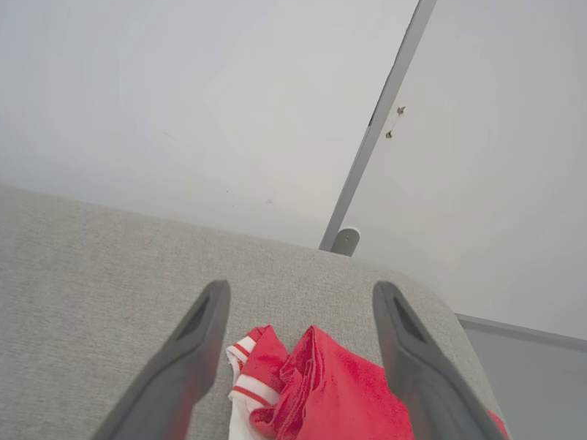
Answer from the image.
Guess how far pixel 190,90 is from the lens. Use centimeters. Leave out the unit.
46
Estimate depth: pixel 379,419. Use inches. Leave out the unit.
9
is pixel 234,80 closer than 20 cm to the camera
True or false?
False
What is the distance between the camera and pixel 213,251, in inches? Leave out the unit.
14
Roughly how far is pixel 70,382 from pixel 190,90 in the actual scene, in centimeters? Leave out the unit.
36
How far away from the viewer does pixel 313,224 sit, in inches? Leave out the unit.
24
